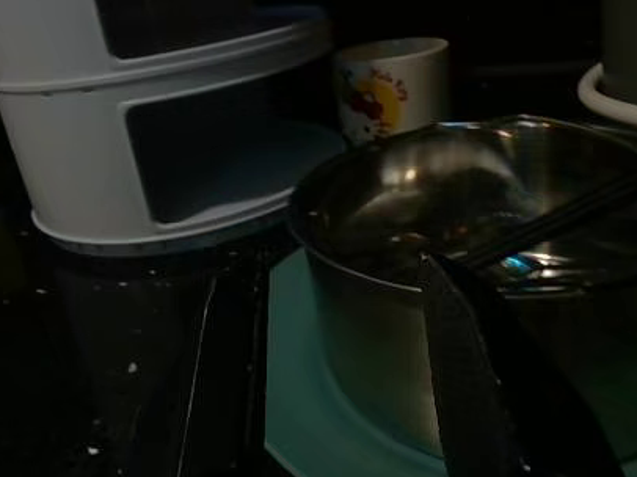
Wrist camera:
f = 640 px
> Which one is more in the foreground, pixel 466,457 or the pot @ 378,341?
Pixel 466,457
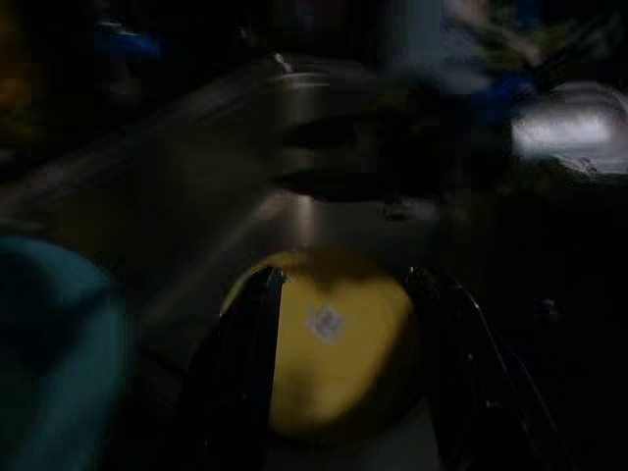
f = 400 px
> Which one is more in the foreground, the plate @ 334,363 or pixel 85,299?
Pixel 85,299
